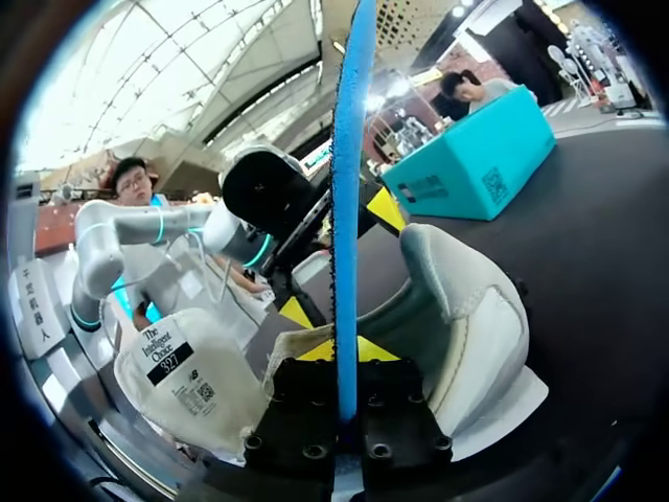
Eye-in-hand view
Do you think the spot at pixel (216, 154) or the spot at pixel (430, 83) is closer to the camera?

It's the spot at pixel (430, 83).

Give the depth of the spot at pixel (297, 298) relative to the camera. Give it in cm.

It's about 16.5 centimeters away.

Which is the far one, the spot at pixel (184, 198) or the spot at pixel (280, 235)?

The more distant is the spot at pixel (184, 198).

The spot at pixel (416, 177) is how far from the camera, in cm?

I'd estimate 39.8 centimeters.

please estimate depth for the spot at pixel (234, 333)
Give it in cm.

78.2 centimeters.

